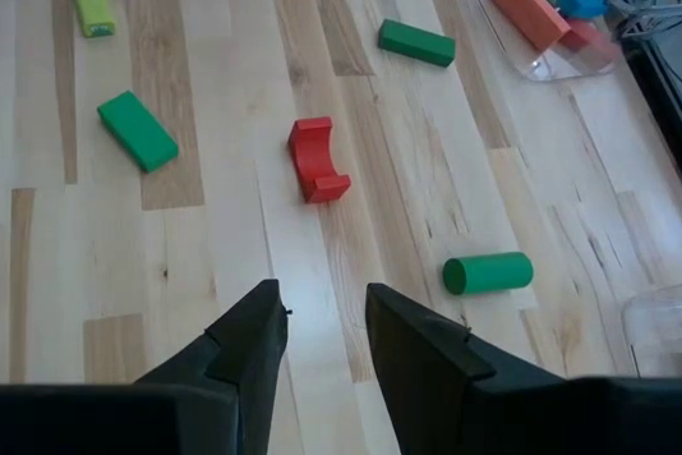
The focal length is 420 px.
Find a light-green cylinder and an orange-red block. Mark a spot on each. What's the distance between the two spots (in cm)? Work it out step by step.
Light-green cylinder: pixel (497, 271), depth ~ 31.4 cm
Orange-red block: pixel (323, 185), depth ~ 30.7 cm
Gap across the image ~ 14.8 cm
Depth gap = 31.4 - 30.7 = 0.7 cm
Straight-line distance = sqrt(gap across the image**2 + depth gap**2) = sqrt(14.8**2 + 0.7**2) = 14.8 cm
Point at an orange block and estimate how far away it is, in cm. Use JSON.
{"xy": [539, 27], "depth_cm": 42.6}
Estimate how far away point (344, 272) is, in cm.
32.0
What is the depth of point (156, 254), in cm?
29.6
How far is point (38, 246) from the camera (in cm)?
28.2
